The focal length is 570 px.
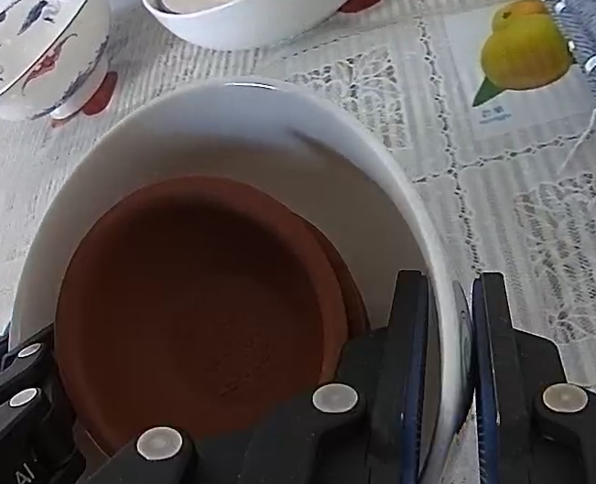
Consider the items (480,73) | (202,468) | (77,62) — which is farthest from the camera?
(77,62)

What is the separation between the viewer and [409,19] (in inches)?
13.13

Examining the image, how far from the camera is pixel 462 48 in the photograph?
29.9cm

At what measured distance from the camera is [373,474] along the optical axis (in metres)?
0.073

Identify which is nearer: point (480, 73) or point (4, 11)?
point (480, 73)

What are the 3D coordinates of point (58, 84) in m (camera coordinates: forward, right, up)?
(0.415, -0.200, 0.114)

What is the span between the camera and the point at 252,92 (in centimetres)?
12.7

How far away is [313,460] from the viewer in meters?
0.072

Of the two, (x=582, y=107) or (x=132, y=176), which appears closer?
(x=132, y=176)

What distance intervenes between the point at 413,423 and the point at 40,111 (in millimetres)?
442

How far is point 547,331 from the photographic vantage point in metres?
0.217

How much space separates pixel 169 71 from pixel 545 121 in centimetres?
29.5

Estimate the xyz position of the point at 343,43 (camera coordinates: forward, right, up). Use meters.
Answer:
(0.348, 0.027, 0.127)

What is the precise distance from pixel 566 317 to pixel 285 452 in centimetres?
18.2

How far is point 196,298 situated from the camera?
0.141m

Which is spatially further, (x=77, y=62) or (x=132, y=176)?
(x=77, y=62)

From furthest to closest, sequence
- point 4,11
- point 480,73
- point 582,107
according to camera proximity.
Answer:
point 4,11, point 480,73, point 582,107

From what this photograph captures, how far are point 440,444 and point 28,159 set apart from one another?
483 millimetres

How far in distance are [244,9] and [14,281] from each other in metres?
0.270

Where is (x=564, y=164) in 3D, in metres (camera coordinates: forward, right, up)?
(0.241, 0.124, 0.035)

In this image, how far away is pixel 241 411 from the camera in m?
0.129

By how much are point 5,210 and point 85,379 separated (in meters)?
0.394

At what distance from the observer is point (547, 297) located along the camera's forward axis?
22.3cm
